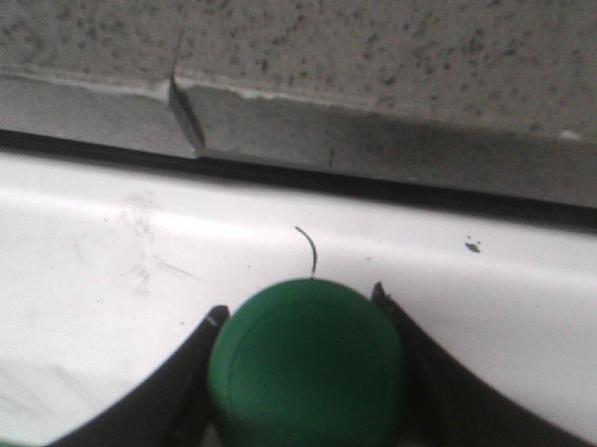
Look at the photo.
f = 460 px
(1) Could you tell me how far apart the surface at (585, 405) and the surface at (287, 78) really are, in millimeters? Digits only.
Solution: 177
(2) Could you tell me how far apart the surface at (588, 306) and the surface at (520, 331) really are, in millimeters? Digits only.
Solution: 32
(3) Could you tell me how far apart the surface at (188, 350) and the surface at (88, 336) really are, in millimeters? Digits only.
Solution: 123
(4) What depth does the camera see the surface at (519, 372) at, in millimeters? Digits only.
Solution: 189
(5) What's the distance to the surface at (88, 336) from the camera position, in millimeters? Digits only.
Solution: 190
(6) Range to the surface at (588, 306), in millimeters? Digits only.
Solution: 196
